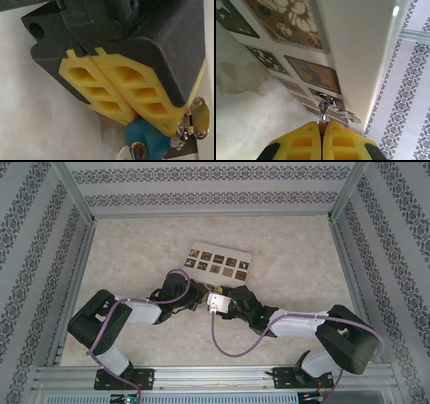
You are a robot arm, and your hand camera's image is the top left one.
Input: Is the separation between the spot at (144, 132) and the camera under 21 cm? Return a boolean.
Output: True
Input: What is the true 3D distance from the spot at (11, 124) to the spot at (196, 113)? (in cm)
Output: 10.5 cm
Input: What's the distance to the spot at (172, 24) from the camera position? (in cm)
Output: 8.0 cm
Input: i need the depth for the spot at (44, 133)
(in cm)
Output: 16.4 cm
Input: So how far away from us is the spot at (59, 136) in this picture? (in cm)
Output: 16.8 cm
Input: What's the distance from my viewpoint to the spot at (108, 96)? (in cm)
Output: 10.9 cm
